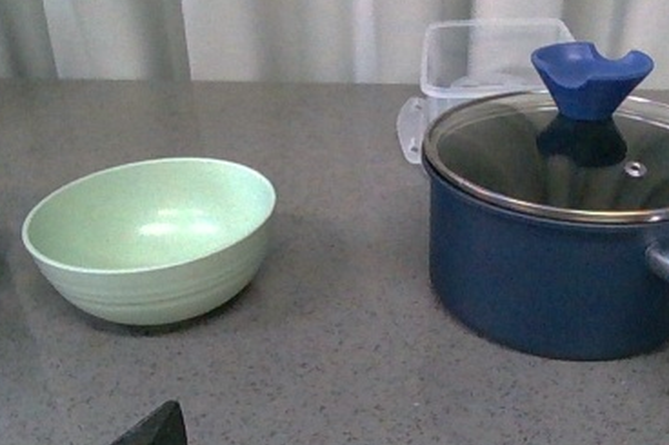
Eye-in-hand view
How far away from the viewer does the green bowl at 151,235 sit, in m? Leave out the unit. 0.452
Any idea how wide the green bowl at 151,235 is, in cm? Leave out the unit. 12.3
